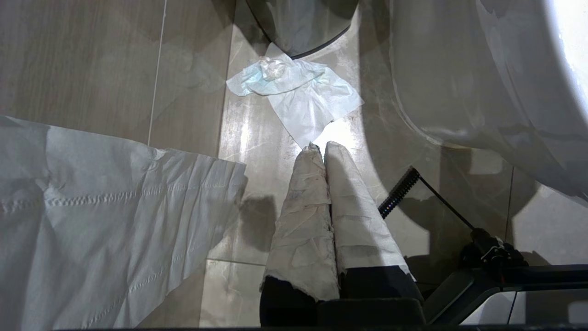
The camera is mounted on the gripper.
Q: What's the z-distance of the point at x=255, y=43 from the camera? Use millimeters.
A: 626 millimeters.
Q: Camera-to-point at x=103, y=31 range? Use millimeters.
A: 254 millimeters.
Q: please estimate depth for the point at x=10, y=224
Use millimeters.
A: 79 millimeters.
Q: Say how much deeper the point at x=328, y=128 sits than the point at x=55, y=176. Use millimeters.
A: 530 millimeters.
